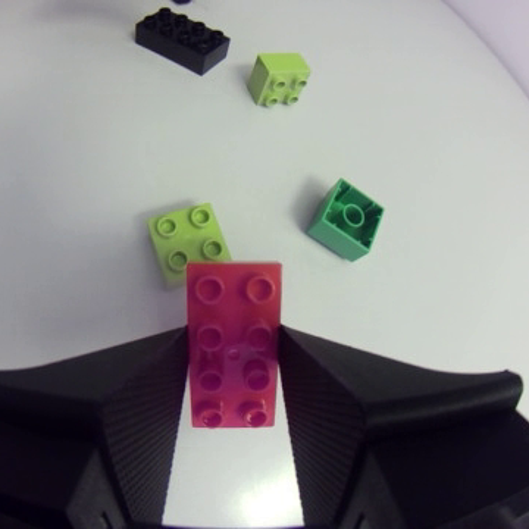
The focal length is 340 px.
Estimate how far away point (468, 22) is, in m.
0.42
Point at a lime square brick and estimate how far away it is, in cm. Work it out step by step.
Position in the image: (187, 237)
Endpoints: (156, 255), (220, 231)
Size in pixels = sqrt((220 - 156)^2 + (255 - 231)^2) = 68 px
True size: about 3.1 cm
Distance from the camera = focal length * true size / size in pixels = 340 * 3.1 / 68 = 15.5 cm
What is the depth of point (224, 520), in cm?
12.6
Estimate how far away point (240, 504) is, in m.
0.13
